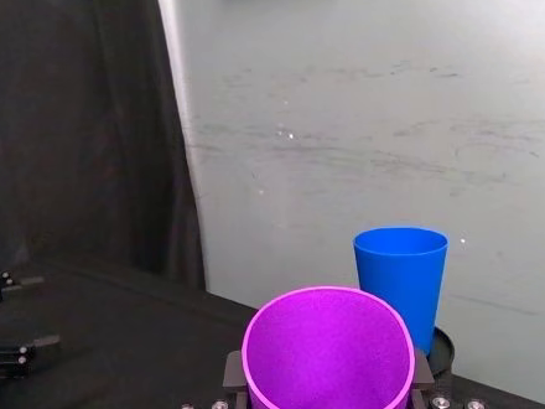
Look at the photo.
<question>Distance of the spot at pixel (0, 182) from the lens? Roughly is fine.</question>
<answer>Somewhere near 83 centimeters.</answer>
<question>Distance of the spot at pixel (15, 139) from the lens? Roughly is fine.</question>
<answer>Somewhere near 84 centimeters.</answer>
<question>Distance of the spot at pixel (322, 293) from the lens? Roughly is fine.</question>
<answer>Somewhere near 16 centimeters.</answer>
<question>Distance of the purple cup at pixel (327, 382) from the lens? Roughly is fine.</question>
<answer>Somewhere near 18 centimeters.</answer>
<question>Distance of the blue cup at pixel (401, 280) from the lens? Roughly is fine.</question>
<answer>Somewhere near 31 centimeters.</answer>
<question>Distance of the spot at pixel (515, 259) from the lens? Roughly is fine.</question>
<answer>Somewhere near 66 centimeters.</answer>
